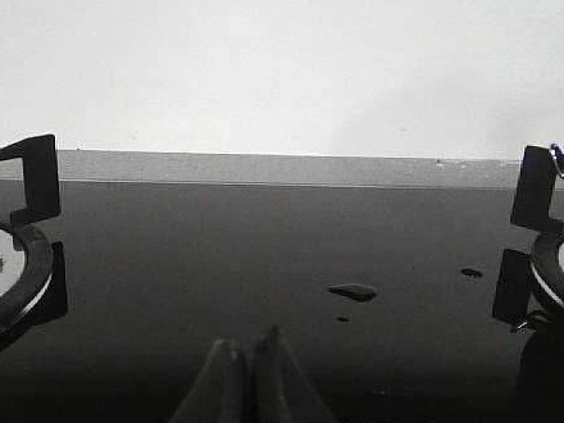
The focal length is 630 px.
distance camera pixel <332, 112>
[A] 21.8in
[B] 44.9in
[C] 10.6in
A
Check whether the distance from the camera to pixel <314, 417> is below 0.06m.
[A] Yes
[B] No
B
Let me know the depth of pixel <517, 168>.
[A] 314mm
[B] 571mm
B
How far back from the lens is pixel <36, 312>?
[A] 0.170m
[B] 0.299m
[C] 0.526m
B
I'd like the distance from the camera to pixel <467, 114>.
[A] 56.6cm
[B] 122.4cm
A
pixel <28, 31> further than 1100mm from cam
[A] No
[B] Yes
A
